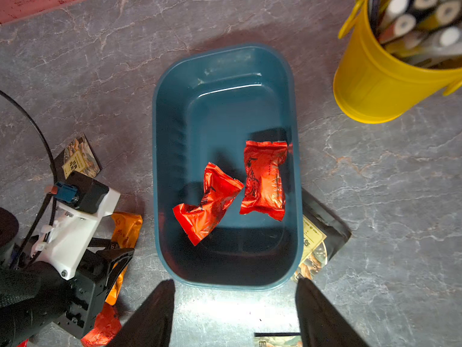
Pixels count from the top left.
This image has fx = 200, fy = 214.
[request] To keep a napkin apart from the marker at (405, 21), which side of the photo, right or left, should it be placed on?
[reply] left
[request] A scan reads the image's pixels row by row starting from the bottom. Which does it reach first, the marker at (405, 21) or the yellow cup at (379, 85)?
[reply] the yellow cup
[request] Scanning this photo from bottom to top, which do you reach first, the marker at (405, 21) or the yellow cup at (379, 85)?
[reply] the yellow cup
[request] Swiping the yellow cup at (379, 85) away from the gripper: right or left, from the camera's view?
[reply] right
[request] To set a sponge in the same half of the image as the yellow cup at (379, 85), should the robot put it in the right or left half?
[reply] right
